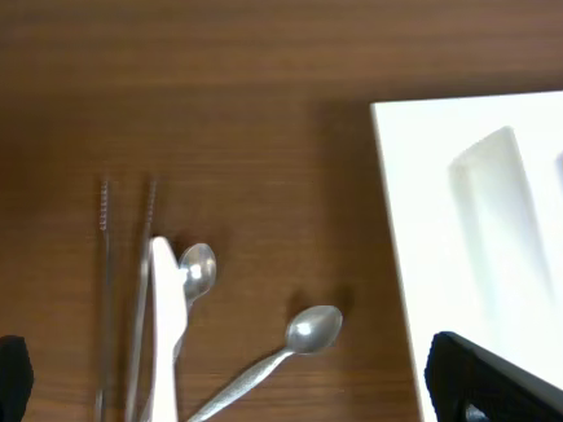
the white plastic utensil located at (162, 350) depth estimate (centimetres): 29.5
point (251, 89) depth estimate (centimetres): 37.5
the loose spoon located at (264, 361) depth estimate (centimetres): 29.8
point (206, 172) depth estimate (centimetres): 34.6
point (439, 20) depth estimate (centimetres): 40.4
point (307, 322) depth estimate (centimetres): 29.4
